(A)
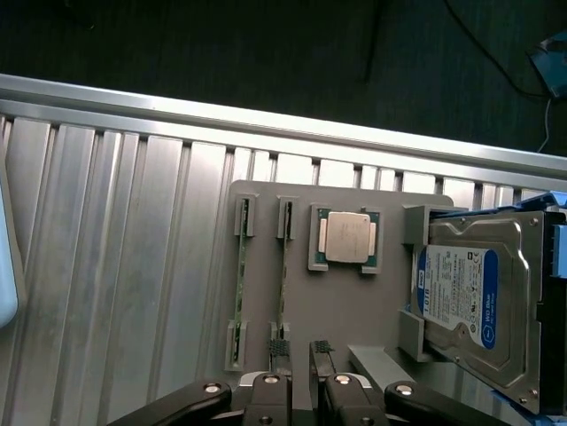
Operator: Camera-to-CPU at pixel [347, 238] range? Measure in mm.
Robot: 302 mm
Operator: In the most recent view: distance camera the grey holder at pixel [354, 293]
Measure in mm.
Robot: 314 mm
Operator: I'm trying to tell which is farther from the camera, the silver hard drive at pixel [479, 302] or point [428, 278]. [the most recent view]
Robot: point [428, 278]
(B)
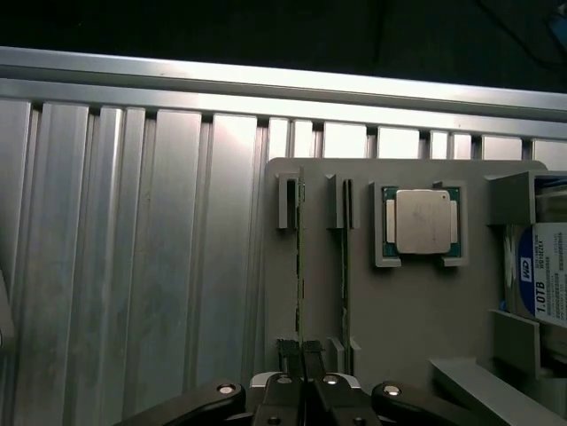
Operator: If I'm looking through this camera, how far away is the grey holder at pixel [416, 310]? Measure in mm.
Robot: 243 mm
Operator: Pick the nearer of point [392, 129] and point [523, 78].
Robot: point [392, 129]
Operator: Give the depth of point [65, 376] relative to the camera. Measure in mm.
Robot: 235 mm
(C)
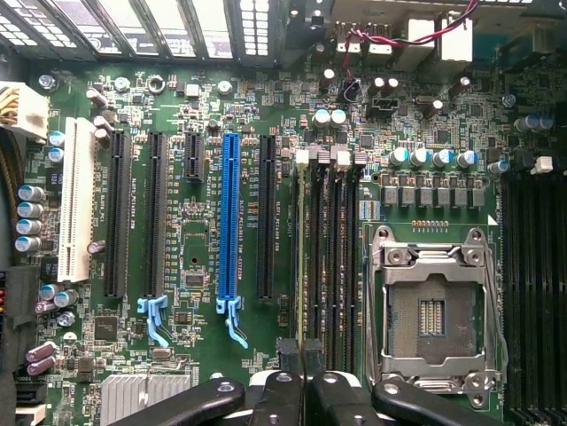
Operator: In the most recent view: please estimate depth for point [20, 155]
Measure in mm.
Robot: 190 mm
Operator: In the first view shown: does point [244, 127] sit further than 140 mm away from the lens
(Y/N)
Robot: Y
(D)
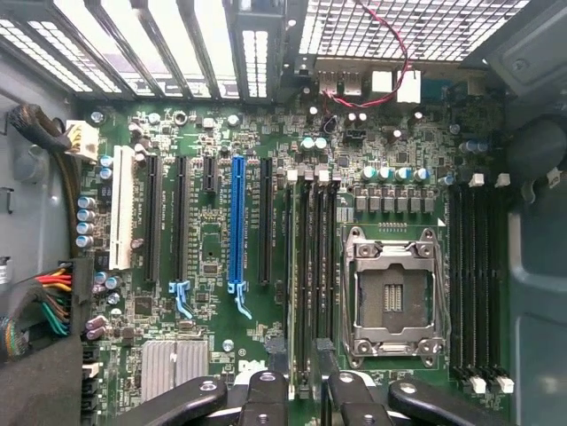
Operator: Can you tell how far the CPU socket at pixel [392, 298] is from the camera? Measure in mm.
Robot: 259 mm
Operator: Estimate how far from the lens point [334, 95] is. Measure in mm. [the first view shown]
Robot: 1204 mm
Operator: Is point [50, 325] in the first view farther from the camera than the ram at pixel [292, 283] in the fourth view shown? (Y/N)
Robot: Y
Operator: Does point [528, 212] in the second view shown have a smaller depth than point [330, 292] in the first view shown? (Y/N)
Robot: Y
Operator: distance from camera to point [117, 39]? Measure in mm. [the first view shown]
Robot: 1154 mm
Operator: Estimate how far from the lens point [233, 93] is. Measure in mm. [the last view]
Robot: 249 mm
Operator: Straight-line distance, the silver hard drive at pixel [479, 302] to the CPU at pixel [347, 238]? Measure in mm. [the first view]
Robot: 114 mm
